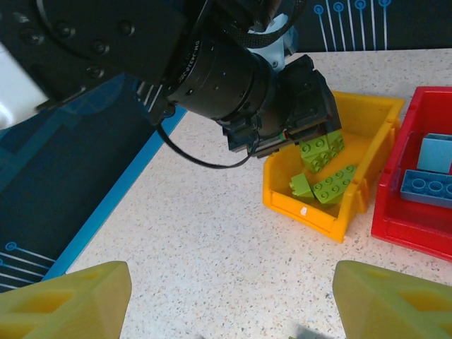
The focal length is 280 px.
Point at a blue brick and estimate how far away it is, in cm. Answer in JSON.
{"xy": [424, 187], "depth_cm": 31.5}
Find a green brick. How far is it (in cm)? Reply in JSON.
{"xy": [301, 192], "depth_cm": 37.0}
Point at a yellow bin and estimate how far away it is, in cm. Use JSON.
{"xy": [369, 118], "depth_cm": 36.7}
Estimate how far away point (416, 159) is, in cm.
33.9
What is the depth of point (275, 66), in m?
0.246
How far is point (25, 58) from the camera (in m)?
0.107
